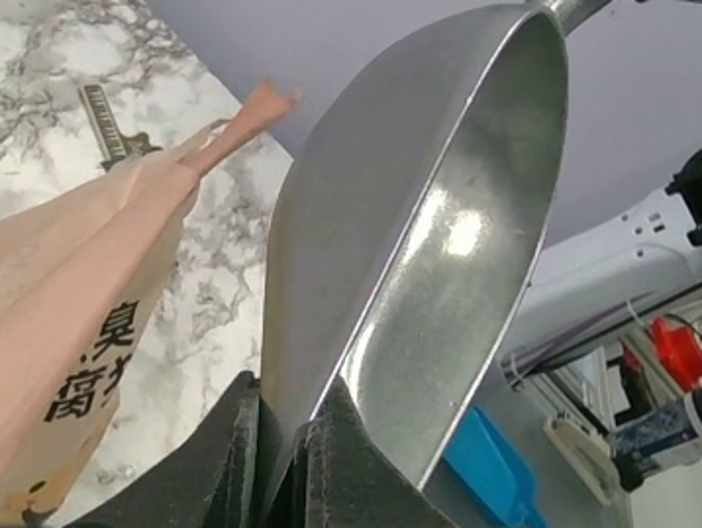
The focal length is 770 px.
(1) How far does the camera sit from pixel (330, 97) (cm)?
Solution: 87 centimetres
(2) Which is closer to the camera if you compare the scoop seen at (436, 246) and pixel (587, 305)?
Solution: the scoop seen at (436, 246)
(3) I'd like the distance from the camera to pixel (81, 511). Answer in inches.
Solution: 18 inches
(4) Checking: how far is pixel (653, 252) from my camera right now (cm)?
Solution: 56 centimetres
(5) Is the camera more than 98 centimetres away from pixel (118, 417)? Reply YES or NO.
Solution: NO
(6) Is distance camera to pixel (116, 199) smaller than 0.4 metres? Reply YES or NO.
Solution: YES
